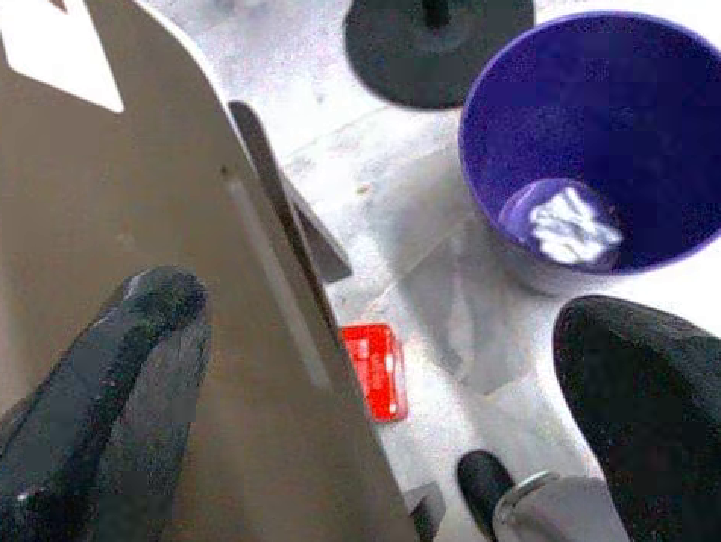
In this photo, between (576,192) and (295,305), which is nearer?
(295,305)

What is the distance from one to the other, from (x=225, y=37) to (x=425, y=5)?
326 mm

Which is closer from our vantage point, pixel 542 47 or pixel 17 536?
pixel 17 536

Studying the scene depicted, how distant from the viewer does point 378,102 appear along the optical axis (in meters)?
0.93

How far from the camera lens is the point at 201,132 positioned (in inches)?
12.86

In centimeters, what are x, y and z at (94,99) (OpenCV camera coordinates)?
(-10.7, -6.9, 24.8)

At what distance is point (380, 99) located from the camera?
3.040 feet

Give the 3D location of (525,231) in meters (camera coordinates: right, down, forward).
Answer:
(0.214, -0.050, 0.810)

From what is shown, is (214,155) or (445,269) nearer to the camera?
(214,155)

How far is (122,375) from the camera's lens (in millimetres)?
68

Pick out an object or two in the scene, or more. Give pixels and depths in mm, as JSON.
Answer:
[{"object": "brown box", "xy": [40, 278], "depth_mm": 181}]

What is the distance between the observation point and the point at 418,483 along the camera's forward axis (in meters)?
0.80

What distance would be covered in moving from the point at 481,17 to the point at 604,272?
0.51 meters

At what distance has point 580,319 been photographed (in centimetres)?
9.8

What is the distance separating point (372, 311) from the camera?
0.86 m

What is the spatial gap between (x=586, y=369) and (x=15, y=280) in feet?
0.51

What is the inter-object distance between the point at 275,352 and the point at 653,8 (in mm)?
867

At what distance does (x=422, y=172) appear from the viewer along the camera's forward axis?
35.00 inches
